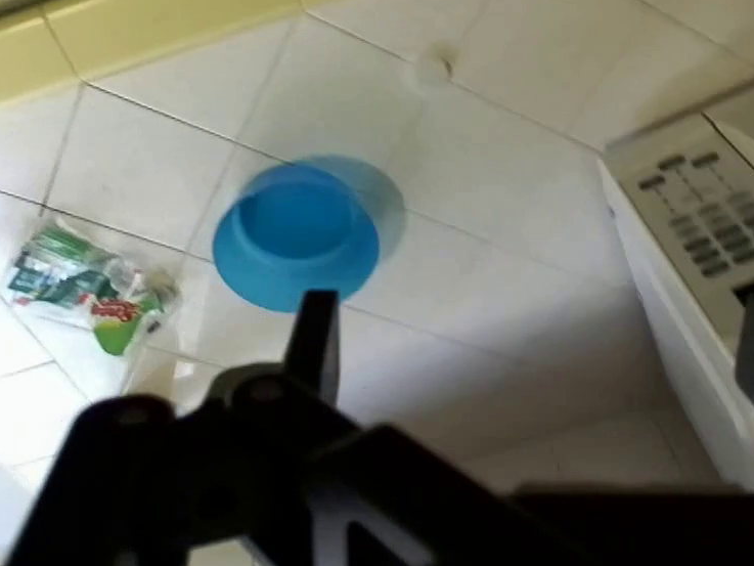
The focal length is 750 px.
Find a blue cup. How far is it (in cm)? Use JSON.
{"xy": [296, 242], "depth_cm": 59.0}
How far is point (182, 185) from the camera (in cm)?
55.9
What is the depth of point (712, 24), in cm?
53.1
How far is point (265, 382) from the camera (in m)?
0.116
